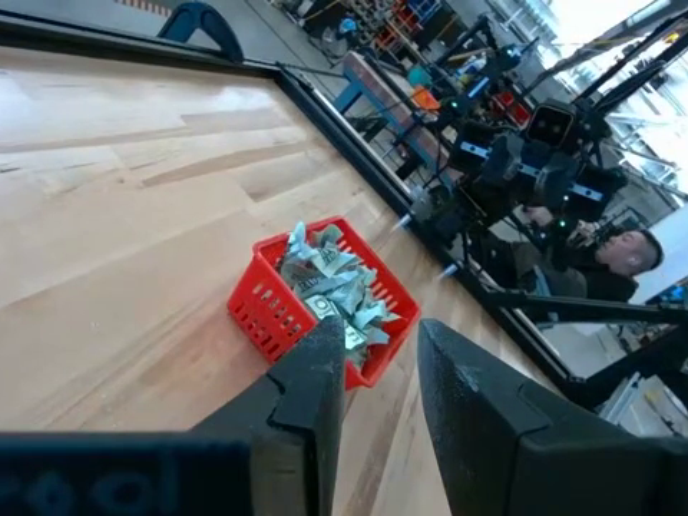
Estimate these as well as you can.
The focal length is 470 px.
Operator: Tell me how far into the scene the spot at pixel (73, 366) sits, measured from the camera.
Robot: ~0.216 m.
Operator: How far back from the lens is the spot at pixel (363, 230)?
Robot: ~0.598 m.
Operator: How far is the spot at pixel (181, 347) from where the picture was taken?
Robot: ~0.267 m.
Operator: Find the real distance, not the image one, between the spot at pixel (46, 316) and the spot at pixel (155, 172).
Robot: ~0.164 m.
Operator: Estimate, in the real 3D scene, the distance from the spot at pixel (363, 230) to the spot at pixel (73, 366).
Robot: ~0.420 m.
